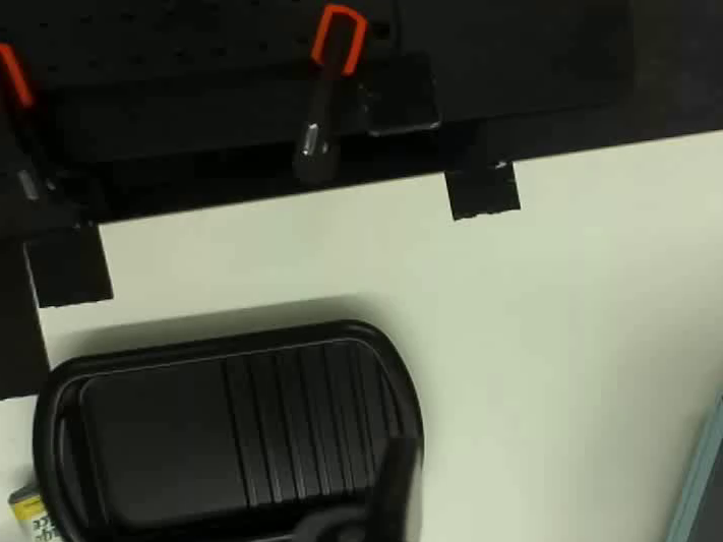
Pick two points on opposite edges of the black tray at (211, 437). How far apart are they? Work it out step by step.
Actual span ≈ 25.9 cm
Edge pixels: (37, 476), (420, 419)
Span in pixels = sqrt((420 - 37)^2 + (476 - 419)^2) = 387 px
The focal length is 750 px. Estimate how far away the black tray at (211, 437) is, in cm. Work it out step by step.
Depth = focal length * actual span / span in pixels = 750 * 25.9 / 387 = 50.2 cm
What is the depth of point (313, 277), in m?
0.53
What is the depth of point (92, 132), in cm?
48.3
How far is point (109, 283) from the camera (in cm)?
51.9
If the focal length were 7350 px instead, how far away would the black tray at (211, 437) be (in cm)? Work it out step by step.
Depth = focal length * actual span / span in pixels = 7350 * 25.9 / 387 = 491.9 cm
